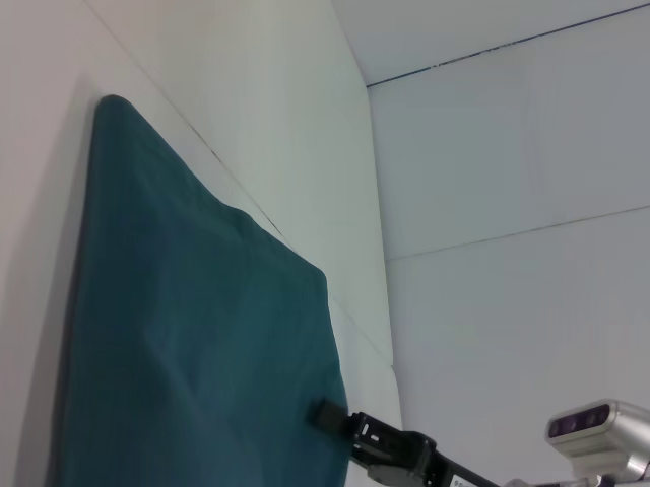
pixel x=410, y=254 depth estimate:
103.0 cm
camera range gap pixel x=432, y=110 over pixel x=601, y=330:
29.2 cm
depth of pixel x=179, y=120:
43.4 cm
